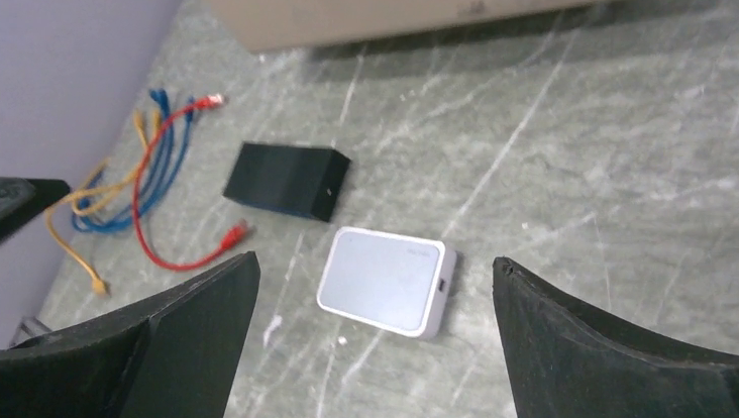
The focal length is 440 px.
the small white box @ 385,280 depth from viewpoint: 12.9 inches
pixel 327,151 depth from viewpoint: 16.0 inches
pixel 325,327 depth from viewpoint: 14.7 inches
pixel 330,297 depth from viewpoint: 13.9 inches
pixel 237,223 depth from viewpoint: 19.4 inches
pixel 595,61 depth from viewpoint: 12.4 inches
